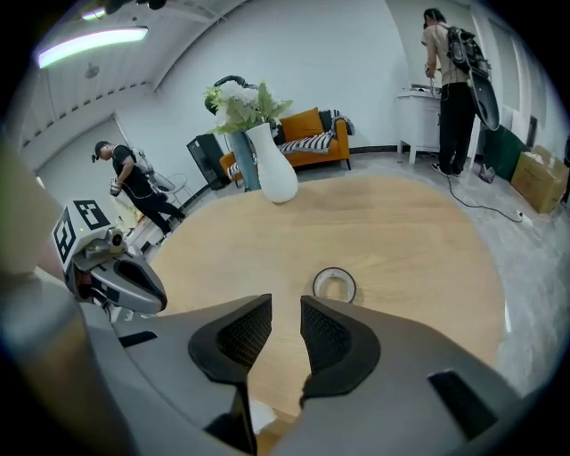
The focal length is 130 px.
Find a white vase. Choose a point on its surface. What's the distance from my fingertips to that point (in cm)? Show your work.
Where the fingertips would meet: pixel (277, 294), depth: about 10.7 cm
White vase: pixel (278, 178), depth: about 32.1 cm
Forward = object depth - fingertip depth = 32.1 - 10.7 = 21.4 cm
Right of the fingertips: about -1.2 cm
Down from the fingertips: about -18.4 cm
Distance = sqrt(forward^2 + right^2 + down^2) = sqrt(21.4^2 + (-1.2)^2 + (-18.4)^2) = 28.2 cm
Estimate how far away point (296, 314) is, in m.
0.164
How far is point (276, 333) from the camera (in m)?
0.152
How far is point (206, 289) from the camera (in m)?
0.239
